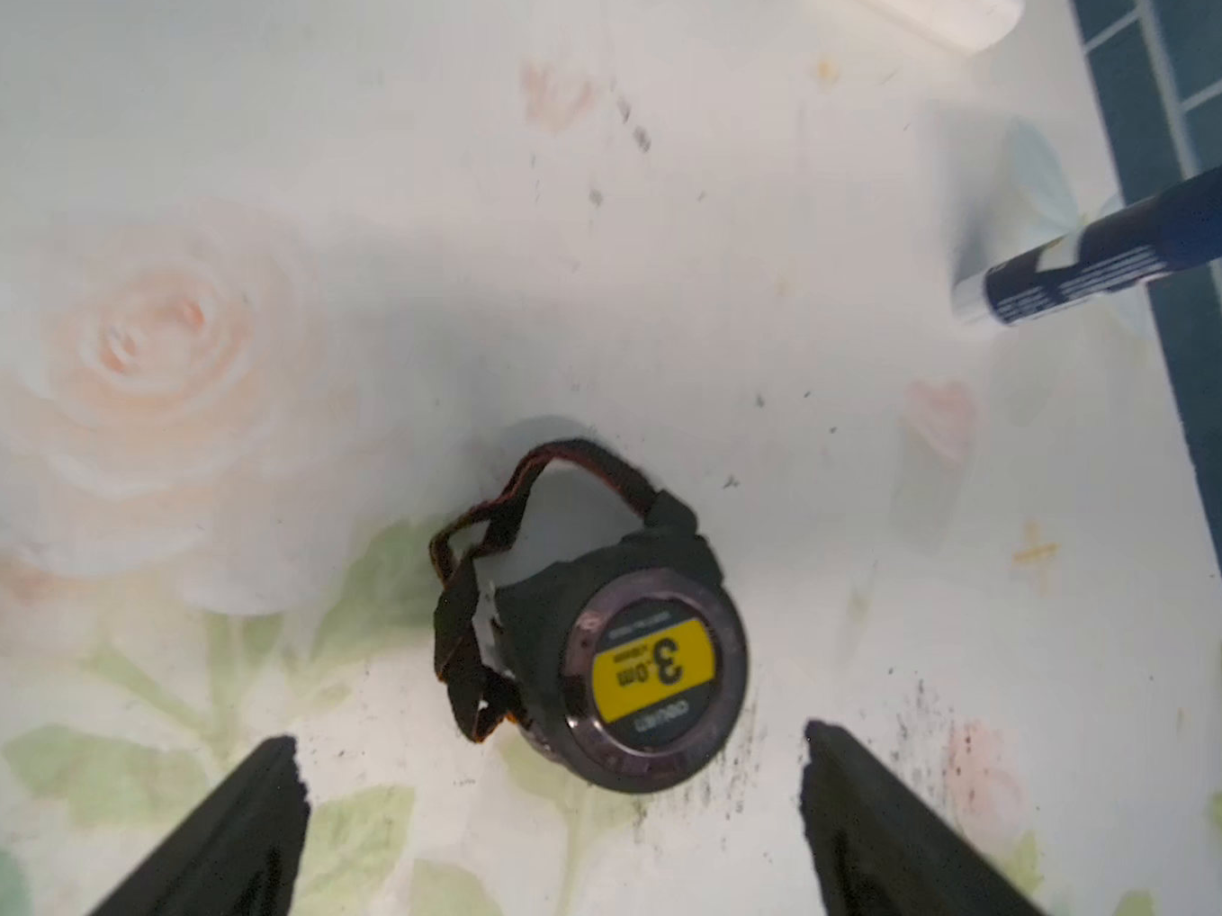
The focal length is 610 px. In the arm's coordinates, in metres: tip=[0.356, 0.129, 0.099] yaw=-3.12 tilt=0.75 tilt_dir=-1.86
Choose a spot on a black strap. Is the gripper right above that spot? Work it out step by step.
Black strap: at (484, 692)
Going straight down, the gripper lands at: (477, 687)
Error right in the picture ~ 0.003 m
Error up in the picture ~ -0.003 m
Picture right, in the arm's axes = (cos(yaw), sin(yaw)) = (cos(-3.12), sin(-3.12)) = (-1.000, -0.022)
Picture up, in the arm's axes = (-sin(yaw), cos(yaw)) = (0.022, -1.000)
Move = error right * picture right + error up * picture up = 0.003 * (-1.000, -0.022) + (-0.003) * (0.022, -1.000) = (-0.003, 0.003) m
New position = tip + move = (0.356, 0.129) + (-0.003, 0.003) = (0.353, 0.132) m
Length of the move = sqrt((-0.003)**2 + 0.003**2) = 0.004 m
Lined up (within 0.02 m)? 0.004 < 0.02, so yes
